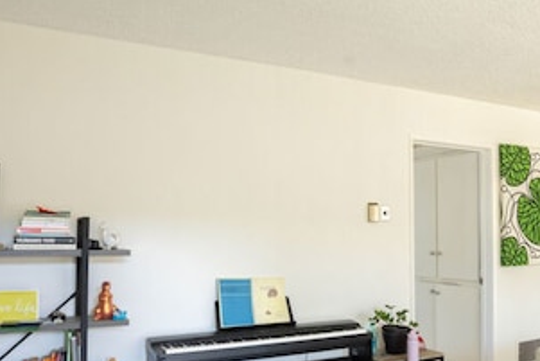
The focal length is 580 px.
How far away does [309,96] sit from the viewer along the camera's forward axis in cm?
393

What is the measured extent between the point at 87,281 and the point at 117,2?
1.35 m

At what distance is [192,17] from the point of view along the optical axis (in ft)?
10.3

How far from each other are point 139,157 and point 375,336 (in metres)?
1.94

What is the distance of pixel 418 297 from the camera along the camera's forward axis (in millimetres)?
5439

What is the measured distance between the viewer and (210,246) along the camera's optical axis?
360 centimetres

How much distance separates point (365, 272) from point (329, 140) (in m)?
0.95

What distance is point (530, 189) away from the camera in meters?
4.75

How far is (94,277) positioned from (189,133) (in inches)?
38.5

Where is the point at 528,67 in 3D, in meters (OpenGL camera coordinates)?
(1.68, 0.74, -3.61)

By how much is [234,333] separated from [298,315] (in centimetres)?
52

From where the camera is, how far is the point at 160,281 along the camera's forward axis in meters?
3.47

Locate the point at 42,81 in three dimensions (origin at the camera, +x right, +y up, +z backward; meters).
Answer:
(-1.16, 0.50, -3.38)

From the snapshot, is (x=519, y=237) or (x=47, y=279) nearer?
(x=47, y=279)

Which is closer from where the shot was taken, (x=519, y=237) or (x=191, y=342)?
(x=191, y=342)

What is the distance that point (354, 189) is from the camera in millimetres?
4013

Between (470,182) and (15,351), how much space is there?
3544 mm

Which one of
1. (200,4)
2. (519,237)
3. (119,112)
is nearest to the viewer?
(200,4)

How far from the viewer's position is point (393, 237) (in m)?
4.11

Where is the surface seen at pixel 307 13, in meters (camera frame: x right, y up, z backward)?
(0.20, 0.82, -2.98)

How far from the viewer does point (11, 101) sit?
3.32 m

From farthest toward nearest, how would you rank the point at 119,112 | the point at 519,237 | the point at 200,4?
the point at 519,237 → the point at 119,112 → the point at 200,4

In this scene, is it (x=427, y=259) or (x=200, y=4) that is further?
(x=427, y=259)
